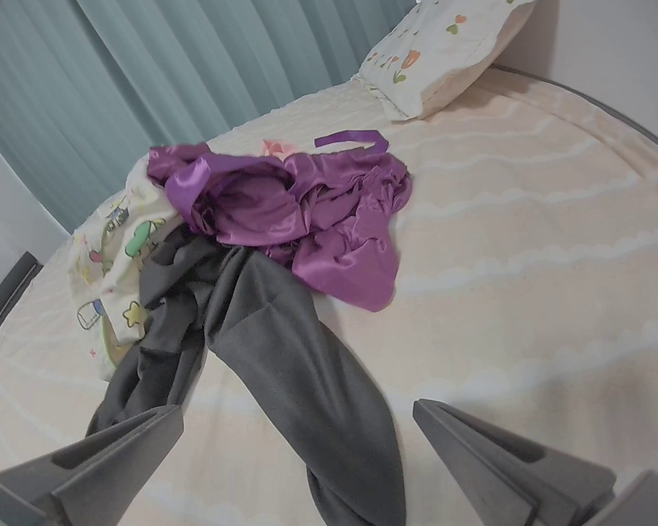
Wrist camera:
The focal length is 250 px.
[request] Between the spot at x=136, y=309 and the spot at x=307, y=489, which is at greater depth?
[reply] spot at x=136, y=309
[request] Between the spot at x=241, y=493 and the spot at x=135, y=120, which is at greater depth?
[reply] spot at x=135, y=120
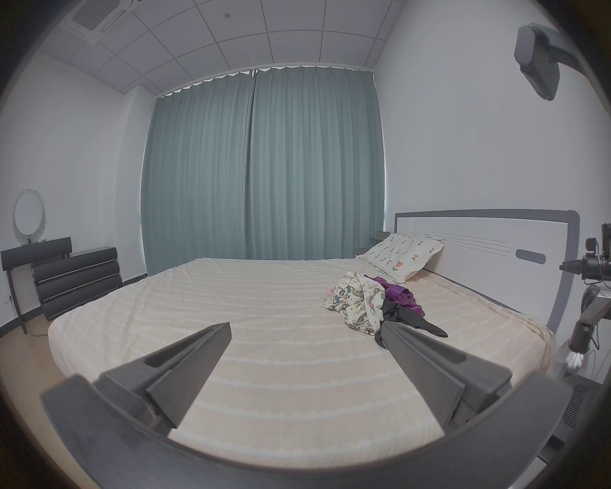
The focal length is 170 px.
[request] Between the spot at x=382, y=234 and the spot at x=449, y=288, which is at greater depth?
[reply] spot at x=382, y=234
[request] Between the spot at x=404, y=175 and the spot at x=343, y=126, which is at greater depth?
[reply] spot at x=343, y=126
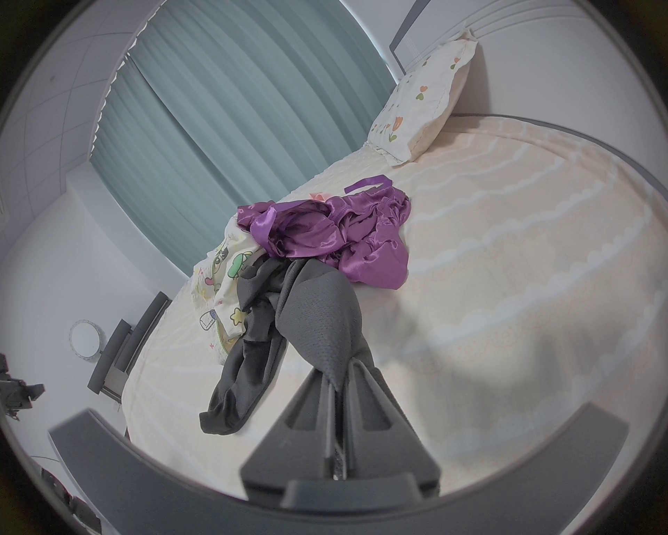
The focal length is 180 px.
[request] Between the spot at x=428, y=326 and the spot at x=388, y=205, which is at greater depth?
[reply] spot at x=388, y=205
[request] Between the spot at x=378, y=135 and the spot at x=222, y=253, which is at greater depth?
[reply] spot at x=378, y=135
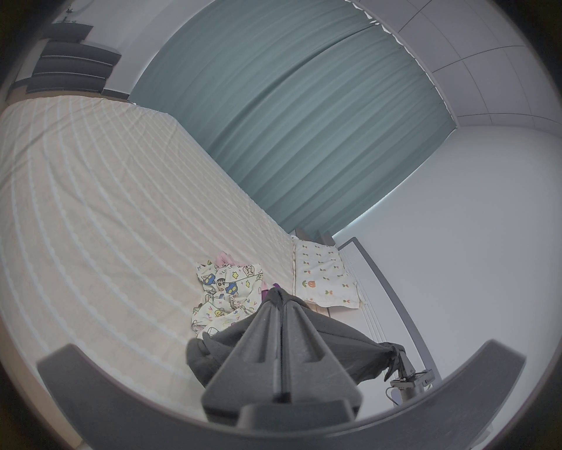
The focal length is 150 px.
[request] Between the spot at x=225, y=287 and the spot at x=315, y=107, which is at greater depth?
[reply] spot at x=315, y=107
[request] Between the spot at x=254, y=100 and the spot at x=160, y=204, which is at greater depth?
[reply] spot at x=254, y=100
